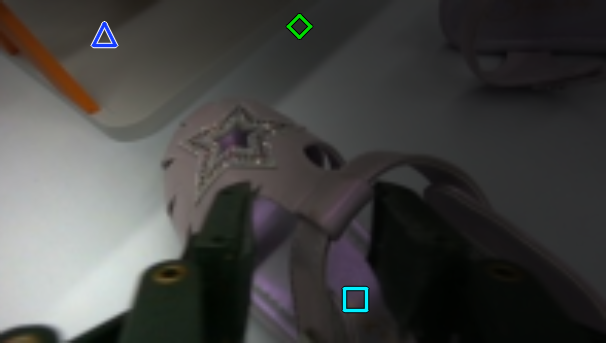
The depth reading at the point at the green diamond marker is 262 mm.
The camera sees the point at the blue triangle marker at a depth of 266 mm.
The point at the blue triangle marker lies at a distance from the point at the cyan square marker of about 255 mm.
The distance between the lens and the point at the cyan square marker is 144 mm.
